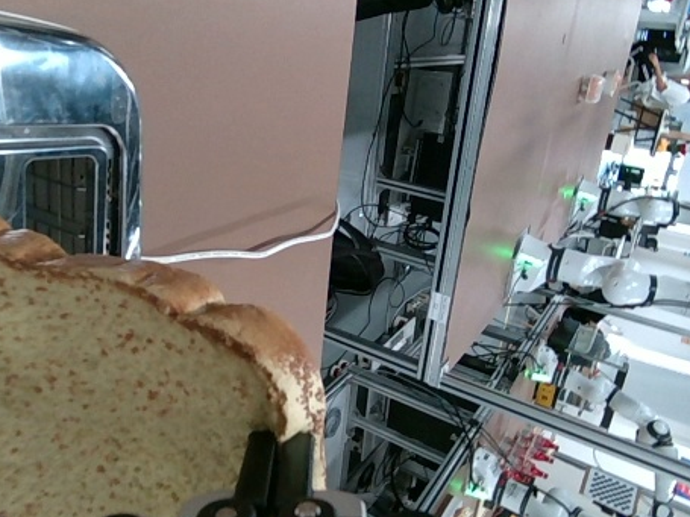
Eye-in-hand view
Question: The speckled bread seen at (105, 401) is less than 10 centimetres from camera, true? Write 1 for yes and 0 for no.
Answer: 0

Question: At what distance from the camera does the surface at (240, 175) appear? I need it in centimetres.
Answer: 64.5

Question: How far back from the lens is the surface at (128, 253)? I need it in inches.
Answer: 11.9

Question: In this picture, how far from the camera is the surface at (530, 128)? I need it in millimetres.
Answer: 1709

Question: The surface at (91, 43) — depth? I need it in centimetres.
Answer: 25.5

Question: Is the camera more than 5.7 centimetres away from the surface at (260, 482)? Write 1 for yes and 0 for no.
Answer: 1

